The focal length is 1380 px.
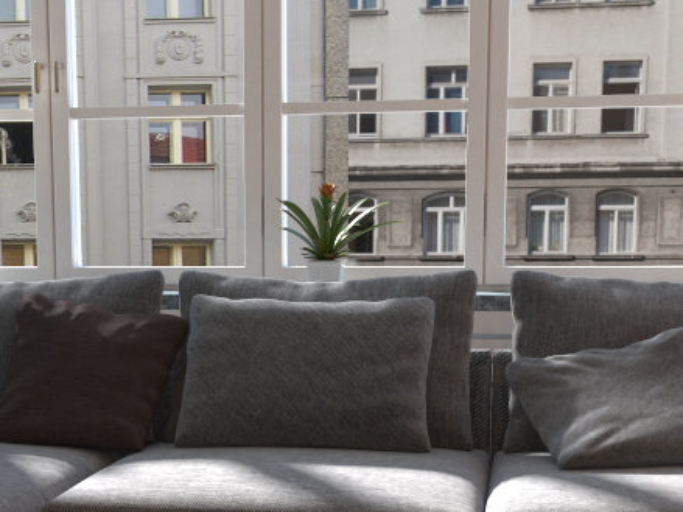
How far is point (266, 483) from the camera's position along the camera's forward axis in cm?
302

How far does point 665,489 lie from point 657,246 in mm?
54851

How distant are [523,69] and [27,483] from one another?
5673cm

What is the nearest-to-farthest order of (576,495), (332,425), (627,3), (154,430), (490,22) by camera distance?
(576,495)
(332,425)
(154,430)
(490,22)
(627,3)

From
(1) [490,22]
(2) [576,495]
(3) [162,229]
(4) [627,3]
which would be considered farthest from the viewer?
(3) [162,229]

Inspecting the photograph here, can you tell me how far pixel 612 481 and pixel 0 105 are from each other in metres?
62.7

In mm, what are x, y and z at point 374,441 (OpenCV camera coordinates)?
(83, 463, 3443)

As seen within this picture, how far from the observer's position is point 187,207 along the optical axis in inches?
2425

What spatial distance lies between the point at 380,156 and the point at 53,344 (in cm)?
5709

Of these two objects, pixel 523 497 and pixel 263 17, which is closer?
pixel 523 497

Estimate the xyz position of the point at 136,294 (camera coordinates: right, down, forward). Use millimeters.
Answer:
(-569, 107, 3821)

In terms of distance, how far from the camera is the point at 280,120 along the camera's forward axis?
4.37 metres

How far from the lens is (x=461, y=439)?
3.58 metres

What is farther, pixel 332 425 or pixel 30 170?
pixel 30 170

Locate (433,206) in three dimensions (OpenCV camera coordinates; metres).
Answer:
(3.87, -2.03, 59.78)

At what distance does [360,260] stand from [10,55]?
18298 millimetres

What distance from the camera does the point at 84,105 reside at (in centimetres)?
6252

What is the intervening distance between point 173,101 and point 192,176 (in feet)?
10.9

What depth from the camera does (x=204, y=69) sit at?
61.4 m

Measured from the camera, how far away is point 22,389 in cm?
360

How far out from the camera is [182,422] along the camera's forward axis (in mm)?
3519

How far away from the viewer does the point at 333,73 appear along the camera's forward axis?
6000 cm
